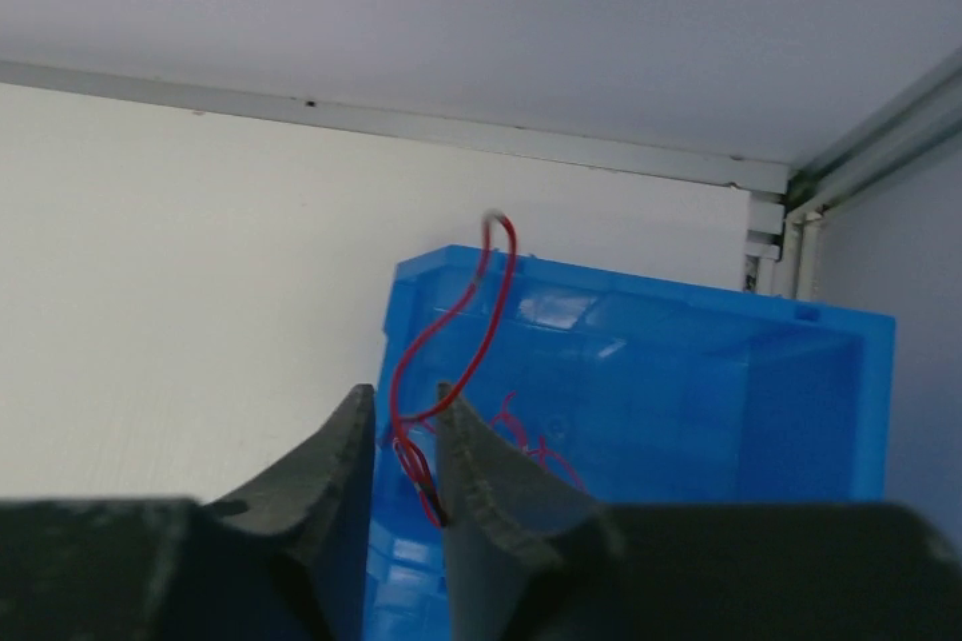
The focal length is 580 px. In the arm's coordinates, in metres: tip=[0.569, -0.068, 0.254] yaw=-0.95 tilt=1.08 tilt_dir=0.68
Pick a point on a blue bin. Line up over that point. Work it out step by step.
Blue bin: pixel (712, 374)
Where the gripper would land: (439, 417)
Offset right in the image ≈ 0.174 m
Offset up in the image ≈ 0.025 m
Image right, in the arm's axes = (cos(yaw), sin(yaw)) = (cos(-0.95), sin(-0.95)) = (0.582, -0.813)
Image up, in the arm's axes = (-sin(yaw), cos(yaw)) = (0.813, 0.582)
Move = offset right × image right + offset up × image up = 0.174 × (0.582, -0.813) + 0.025 × (0.813, 0.582) = (0.122, -0.127) m
New position = tip + move = (0.569, -0.068) + (0.122, -0.127) = (0.691, -0.195) m
Length of the move = √(0.122² + (-0.127)²) = 0.176 m
Already lined up (within 0.02 m)? 0.176 ≥ 0.02, so no
